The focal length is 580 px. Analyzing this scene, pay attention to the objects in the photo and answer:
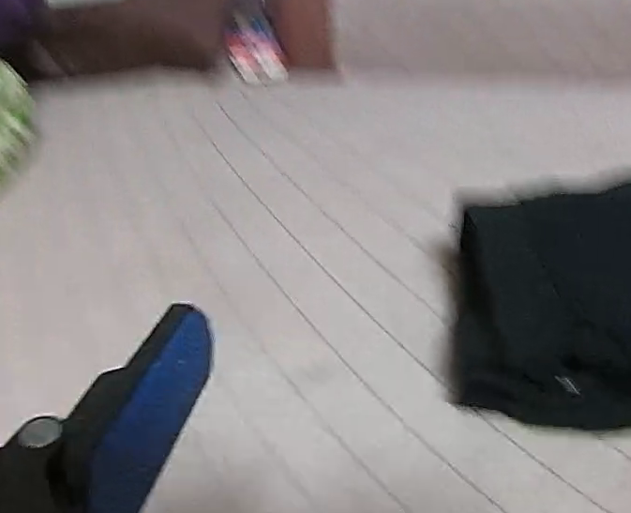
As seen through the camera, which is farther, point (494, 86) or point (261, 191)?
point (494, 86)

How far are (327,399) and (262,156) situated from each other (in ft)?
0.944

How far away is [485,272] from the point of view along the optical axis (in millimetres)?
311

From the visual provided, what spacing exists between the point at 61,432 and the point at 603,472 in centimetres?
26.5

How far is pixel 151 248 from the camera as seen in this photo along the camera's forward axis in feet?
1.485

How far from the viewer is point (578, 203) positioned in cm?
33.6

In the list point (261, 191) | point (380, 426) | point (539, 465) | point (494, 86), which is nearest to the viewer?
point (539, 465)

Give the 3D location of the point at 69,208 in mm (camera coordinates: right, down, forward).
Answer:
(-232, -35, 506)

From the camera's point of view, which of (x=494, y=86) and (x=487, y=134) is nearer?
(x=487, y=134)

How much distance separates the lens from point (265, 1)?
0.706 meters

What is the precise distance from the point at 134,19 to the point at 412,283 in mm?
487

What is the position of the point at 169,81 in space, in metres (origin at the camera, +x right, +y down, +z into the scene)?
(-0.192, -0.213, 0.693)

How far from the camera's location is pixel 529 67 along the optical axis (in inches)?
24.76

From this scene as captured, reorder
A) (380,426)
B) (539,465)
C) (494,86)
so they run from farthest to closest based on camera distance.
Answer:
1. (494,86)
2. (380,426)
3. (539,465)

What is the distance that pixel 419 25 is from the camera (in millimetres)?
640

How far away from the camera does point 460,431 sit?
296 millimetres

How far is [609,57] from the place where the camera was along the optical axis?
1.948 feet

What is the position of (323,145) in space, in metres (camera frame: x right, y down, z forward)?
(0.008, -0.106, 0.550)

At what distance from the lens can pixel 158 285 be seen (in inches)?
16.48

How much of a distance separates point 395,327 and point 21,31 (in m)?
0.552

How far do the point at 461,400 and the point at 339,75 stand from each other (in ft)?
1.615

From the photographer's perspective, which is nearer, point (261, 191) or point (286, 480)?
point (286, 480)

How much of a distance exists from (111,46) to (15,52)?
0.413 feet
